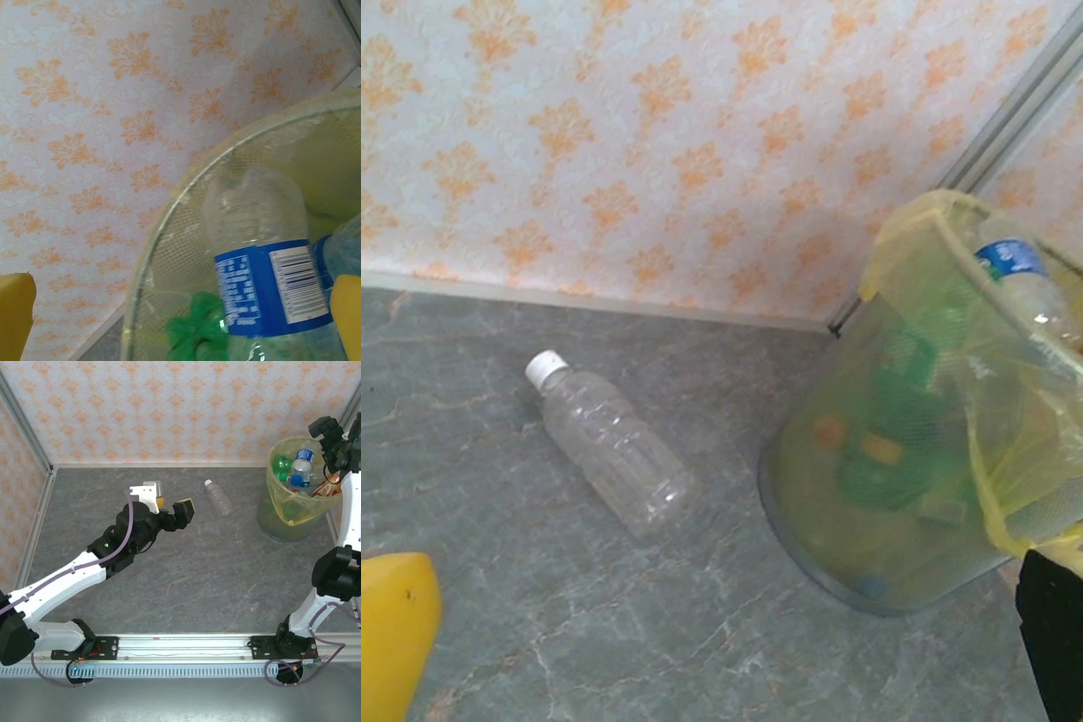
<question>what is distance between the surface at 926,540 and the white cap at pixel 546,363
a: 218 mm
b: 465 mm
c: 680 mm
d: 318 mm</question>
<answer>d</answer>
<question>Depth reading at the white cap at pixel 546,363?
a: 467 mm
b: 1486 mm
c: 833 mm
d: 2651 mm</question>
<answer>a</answer>
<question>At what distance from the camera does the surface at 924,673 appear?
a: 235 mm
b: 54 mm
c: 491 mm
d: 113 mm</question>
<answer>c</answer>
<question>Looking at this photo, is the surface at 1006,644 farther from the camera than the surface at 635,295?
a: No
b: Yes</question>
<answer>a</answer>
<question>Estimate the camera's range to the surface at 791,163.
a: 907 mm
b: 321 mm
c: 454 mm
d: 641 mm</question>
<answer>d</answer>
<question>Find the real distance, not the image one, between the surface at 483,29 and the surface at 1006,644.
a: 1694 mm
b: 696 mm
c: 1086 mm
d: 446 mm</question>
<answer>b</answer>
